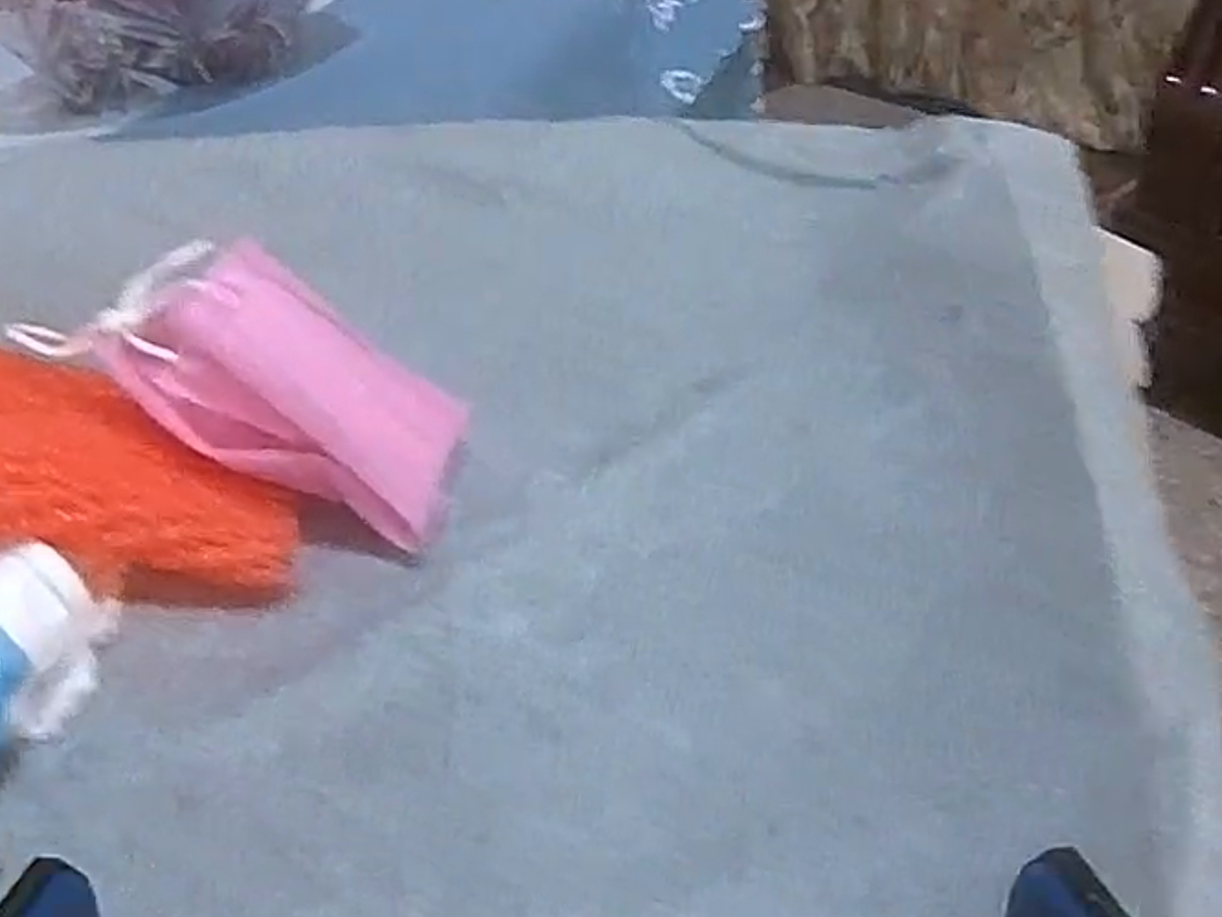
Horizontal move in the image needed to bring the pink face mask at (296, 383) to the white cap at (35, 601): left.
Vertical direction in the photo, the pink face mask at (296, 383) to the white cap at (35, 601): down.
